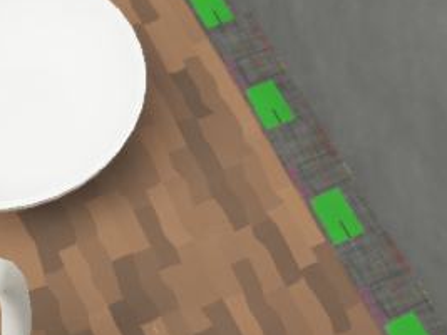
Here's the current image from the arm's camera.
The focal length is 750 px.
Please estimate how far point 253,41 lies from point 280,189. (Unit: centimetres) Approximately 87 centimetres
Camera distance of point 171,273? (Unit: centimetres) Approximately 31 centimetres
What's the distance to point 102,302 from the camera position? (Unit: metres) Approximately 0.30 metres
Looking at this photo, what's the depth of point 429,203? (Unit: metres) Approximately 0.92 metres
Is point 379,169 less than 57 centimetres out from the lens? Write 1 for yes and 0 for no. 0
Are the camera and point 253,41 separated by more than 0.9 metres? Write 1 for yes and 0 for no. 1
